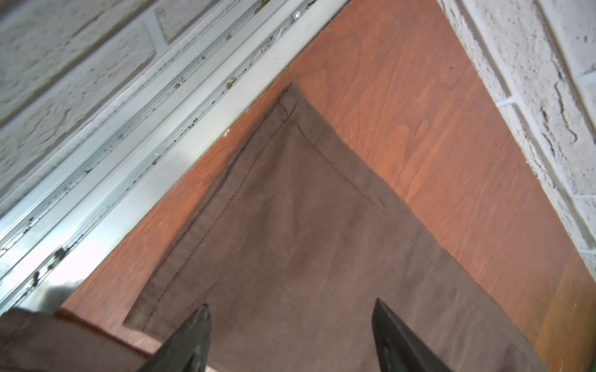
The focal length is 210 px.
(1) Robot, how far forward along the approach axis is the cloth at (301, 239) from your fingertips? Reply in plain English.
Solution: The axial distance from the jaws to the cloth at (301, 239) is 0.090 m.
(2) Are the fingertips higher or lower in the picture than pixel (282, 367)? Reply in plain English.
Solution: The fingertips are higher in the picture.
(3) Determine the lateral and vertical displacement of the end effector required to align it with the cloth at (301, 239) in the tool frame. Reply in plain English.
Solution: The sideways and vertical offset from the gripper's axis to the cloth at (301, 239) is 0.006 m to the right and 0.038 m down.
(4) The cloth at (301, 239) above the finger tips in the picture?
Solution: Yes.
